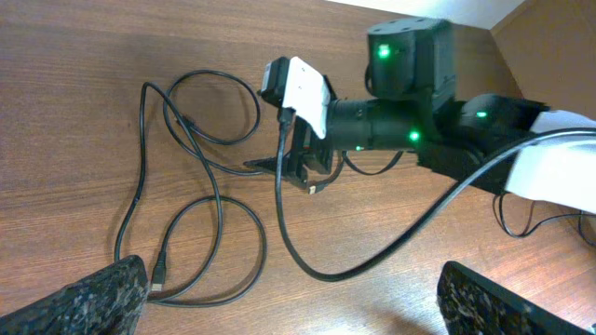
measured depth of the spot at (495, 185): 24.7 cm
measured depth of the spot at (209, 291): 38.7 cm
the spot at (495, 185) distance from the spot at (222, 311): 33.9 cm
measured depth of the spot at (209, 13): 55.4 cm
